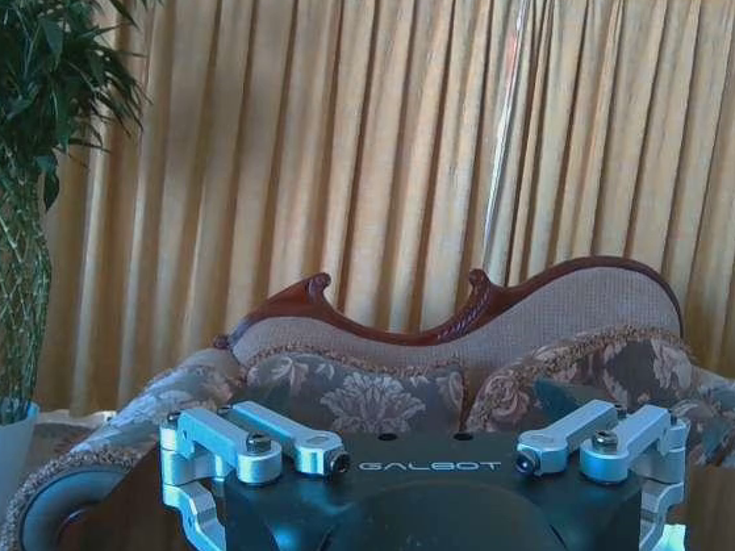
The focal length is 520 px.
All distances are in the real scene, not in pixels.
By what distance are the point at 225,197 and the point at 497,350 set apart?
135.6 cm

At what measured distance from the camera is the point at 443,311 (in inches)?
93.64

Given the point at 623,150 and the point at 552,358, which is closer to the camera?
the point at 552,358

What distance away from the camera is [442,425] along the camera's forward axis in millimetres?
1605

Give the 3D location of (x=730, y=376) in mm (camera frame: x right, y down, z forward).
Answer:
(1799, 503, 2485)

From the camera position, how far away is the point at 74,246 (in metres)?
2.30

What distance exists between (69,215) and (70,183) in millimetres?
137

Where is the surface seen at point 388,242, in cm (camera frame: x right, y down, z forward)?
(9.8, -15.0, 236.4)

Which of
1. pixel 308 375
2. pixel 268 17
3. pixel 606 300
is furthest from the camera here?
pixel 268 17

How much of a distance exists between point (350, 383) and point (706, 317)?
1.92 metres

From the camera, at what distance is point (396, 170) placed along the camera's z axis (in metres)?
2.34

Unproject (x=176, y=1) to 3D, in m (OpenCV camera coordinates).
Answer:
(-0.823, -1.184, 2.242)

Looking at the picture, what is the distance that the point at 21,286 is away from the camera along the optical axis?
5.438ft

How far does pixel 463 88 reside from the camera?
7.600 ft

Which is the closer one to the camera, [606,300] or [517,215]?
[606,300]

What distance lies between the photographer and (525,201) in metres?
2.39

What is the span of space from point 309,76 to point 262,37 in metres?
0.26

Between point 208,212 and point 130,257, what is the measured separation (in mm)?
390

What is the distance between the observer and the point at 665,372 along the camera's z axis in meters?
1.60

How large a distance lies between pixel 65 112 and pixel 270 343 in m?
0.93

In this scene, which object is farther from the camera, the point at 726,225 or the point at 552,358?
the point at 726,225

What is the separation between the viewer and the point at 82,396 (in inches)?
92.88

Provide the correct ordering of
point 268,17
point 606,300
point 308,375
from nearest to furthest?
point 308,375 → point 606,300 → point 268,17
